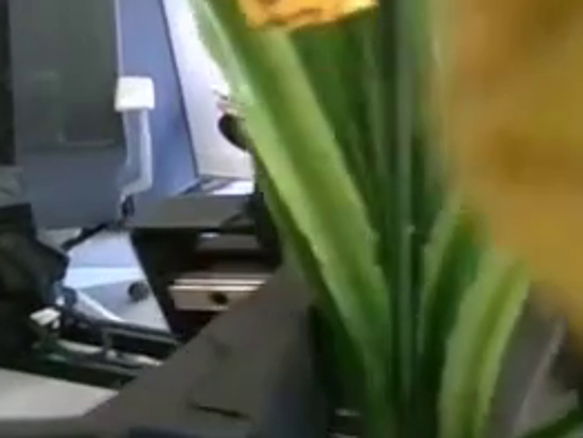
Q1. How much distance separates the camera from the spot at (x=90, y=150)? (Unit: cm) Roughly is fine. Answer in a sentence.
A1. The depth of the spot at (x=90, y=150) is 232 cm.

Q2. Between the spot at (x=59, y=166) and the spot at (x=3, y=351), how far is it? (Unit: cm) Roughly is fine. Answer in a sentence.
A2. Measured in 3D, the distance from the spot at (x=3, y=351) to the spot at (x=59, y=166) is 163 cm.

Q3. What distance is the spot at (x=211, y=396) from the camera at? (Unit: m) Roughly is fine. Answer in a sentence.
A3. Along the camera's viewing axis, the spot at (x=211, y=396) is 0.07 m out.

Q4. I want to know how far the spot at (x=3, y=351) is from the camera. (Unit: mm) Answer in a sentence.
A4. The spot at (x=3, y=351) has a depth from the camera of 695 mm.

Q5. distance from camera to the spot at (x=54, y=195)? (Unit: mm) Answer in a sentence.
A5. From the viewpoint of this photo, the spot at (x=54, y=195) is 2137 mm away.

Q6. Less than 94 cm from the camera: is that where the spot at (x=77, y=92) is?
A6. Nope.

